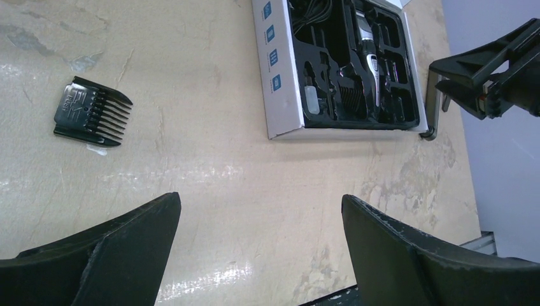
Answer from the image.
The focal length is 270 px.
(1) Suppose the arm on whichever side of the frame is closer handles the black comb attachment at (94, 108). Is that the right-side arm? Answer in JSON.
Solution: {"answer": "no"}
(2) From the camera's view, which way, left or right, would the black comb attachment at (94, 108) need to slide to meet the gripper? Answer in JSON.
Solution: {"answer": "right"}
